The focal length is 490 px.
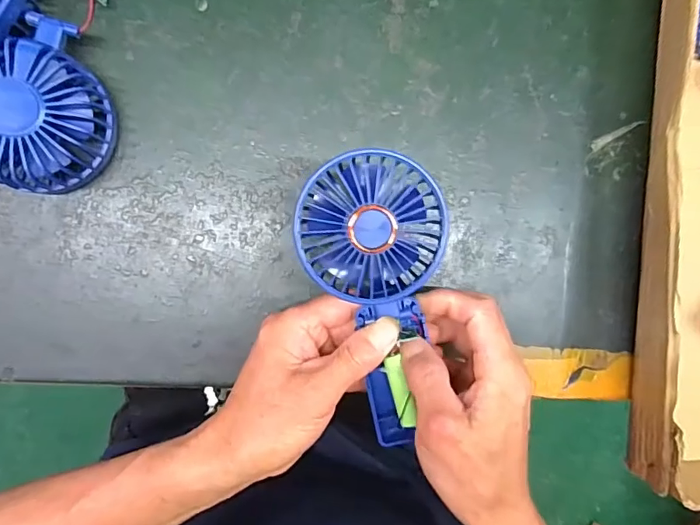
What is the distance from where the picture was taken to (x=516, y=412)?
0.269 metres

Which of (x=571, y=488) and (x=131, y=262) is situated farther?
(x=571, y=488)

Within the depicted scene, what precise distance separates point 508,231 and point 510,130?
0.242 ft

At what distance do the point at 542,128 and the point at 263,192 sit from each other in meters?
0.207

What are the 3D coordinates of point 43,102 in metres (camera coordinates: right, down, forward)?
(-0.175, -0.091, 0.278)

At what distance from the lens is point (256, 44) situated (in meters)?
0.335

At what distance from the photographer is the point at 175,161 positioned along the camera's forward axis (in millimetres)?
330

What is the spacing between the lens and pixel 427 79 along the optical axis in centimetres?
34.8

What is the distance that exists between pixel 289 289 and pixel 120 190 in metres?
0.130

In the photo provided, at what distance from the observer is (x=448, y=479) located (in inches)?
10.51

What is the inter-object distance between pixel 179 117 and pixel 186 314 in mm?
134

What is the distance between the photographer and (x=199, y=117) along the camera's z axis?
332mm

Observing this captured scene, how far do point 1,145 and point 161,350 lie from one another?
6.14 inches

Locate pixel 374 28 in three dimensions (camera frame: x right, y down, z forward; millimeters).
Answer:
(17, -164, 342)

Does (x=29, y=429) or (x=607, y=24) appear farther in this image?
(x=29, y=429)

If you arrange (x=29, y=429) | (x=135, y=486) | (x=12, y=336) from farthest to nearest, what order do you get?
(x=29, y=429)
(x=12, y=336)
(x=135, y=486)

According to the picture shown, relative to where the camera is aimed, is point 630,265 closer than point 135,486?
No

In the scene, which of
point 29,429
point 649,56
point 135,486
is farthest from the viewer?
point 29,429

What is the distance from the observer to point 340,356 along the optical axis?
0.281m

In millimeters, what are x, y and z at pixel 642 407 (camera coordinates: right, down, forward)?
(212, 105, 353)

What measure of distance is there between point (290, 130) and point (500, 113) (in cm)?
15.2

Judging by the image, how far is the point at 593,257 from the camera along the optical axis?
1.215 feet

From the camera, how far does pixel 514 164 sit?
35.7cm
